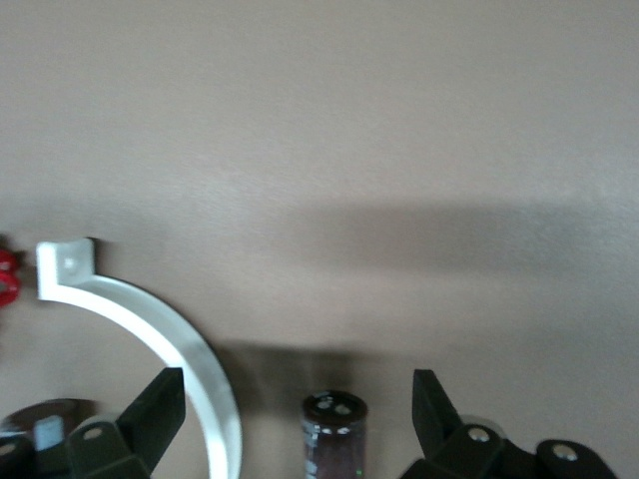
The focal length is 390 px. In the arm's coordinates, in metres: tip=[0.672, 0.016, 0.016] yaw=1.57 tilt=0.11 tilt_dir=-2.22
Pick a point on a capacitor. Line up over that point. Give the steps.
Capacitor: pixel (333, 414)
Spot straight below the gripper: (304, 374)
Error right in the image ≈ 0.014 m
Error up in the image ≈ -0.012 m
Image right, in the arm's axes = (cos(yaw), sin(yaw)) = (cos(1.57), sin(1.57)) = (0.001, 1.000)
Image up, in the arm's axes = (-sin(yaw), cos(yaw)) = (-1.000, 0.001)
Move = error right * image right + error up * image up = 0.014 * (0.001, 1.000) + (-0.012) * (-1.000, 0.001) = (0.012, 0.014) m
New position = tip + move = (0.672, 0.016) + (0.012, 0.014) = (0.684, 0.030) m
Distance to move = sqrt(0.012^2 + 0.014^2) = 0.018 m
Lined up to begin with (within 0.02 m)? 0.018 < 0.02, so yes
